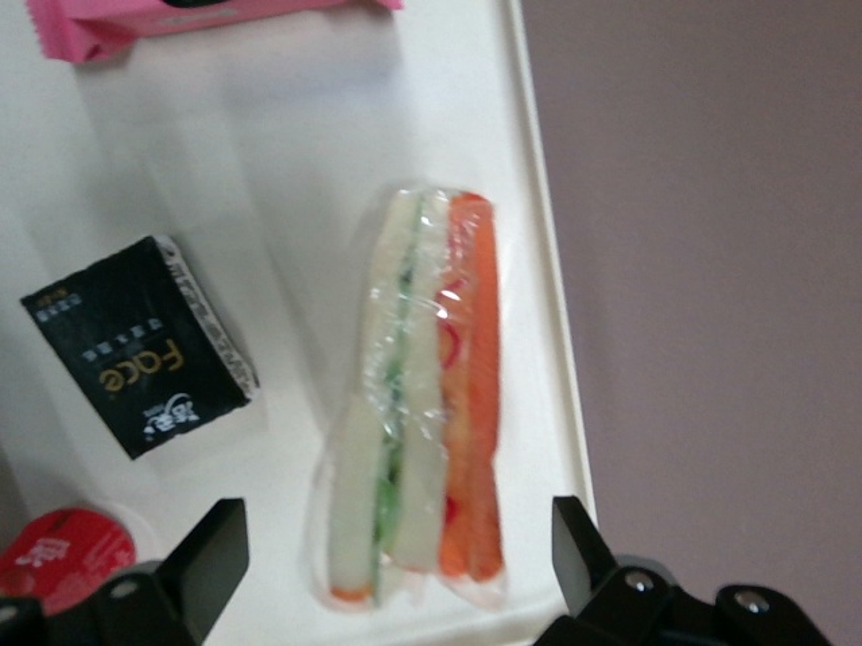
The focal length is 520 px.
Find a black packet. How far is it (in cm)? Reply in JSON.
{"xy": [140, 343], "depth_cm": 19.0}
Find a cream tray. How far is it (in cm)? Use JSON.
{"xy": [310, 202], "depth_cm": 21.4}
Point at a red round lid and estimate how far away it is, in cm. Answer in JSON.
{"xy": [61, 552], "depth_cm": 20.4}
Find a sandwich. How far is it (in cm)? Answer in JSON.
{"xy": [419, 404], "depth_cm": 17.5}
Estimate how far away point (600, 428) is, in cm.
24.5
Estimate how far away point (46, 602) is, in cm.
18.7
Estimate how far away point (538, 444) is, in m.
0.242
